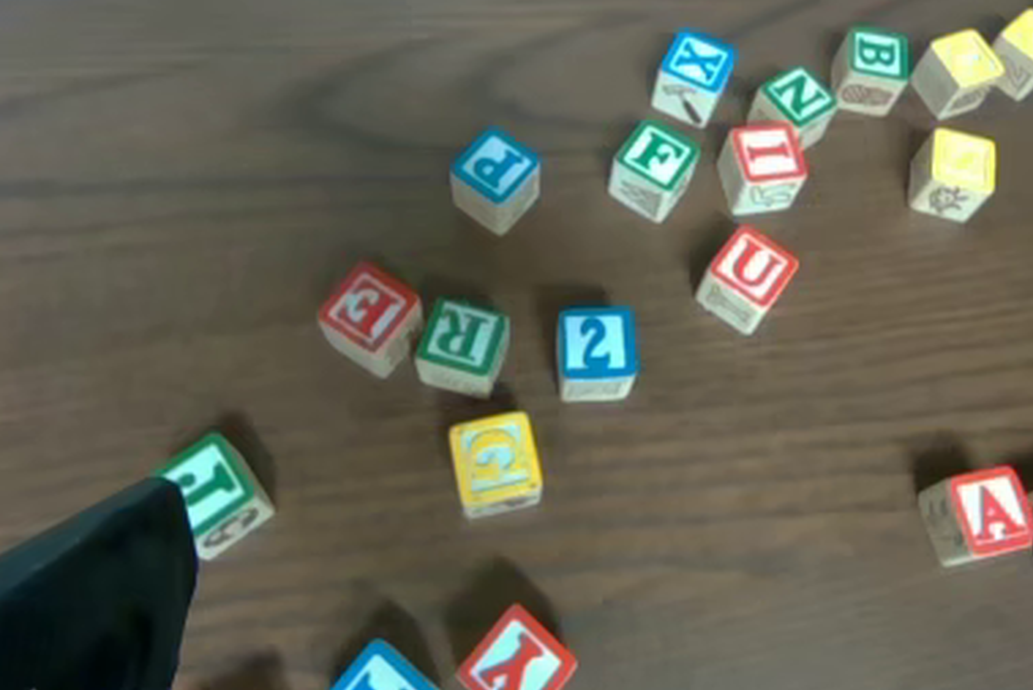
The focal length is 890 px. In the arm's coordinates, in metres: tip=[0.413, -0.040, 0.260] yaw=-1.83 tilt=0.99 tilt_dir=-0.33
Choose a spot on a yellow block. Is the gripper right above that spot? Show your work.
Yellow block: at (497, 462)
Spot straight below the gripper: (525, 667)
Offset right in the picture ≈ -0.014 m
Offset up in the picture ≈ 0.069 m
Picture right, in the arm's axes = (cos(yaw), sin(yaw)) = (cos(-1.83), sin(-1.83)) = (-0.256, -0.967)
Picture up, in the arm's axes = (-sin(yaw), cos(yaw)) = (0.967, -0.256)
Move = offset right × picture right + offset up × picture up = -0.014 × (-0.256, -0.967) + 0.069 × (0.967, -0.256) = (0.070, -0.004) m
Target = tip + move = (0.413, -0.040) + (0.070, -0.004) = (0.483, -0.044) m
Distance to move = √(0.070² + (-0.004)²) = 0.070 m
Lined up (within 0.02 m)? 0.070 ≥ 0.02, so no
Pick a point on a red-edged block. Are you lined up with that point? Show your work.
Red-edged block: at (369, 317)
Spot straight below the gripper: (525, 667)
Offset right in the picture ≈ -0.069 m
Offset up in the picture ≈ 0.123 m
Picture right, in the arm's axes = (cos(yaw), sin(yaw)) = (cos(-1.83), sin(-1.83)) = (-0.256, -0.967)
Picture up, in the arm's axes = (-sin(yaw), cos(yaw)) = (0.967, -0.256)
Move = offset right × picture right + offset up × picture up = -0.069 × (-0.256, -0.967) + 0.123 × (0.967, -0.256) = (0.137, 0.035) m
Target = tip + move = (0.413, -0.040) + (0.137, 0.035) = (0.550, -0.005) m
Distance to move = √(0.137² + 0.035²) = 0.141 m
Lined up (within 0.02 m)? 0.141 ≥ 0.02, so no
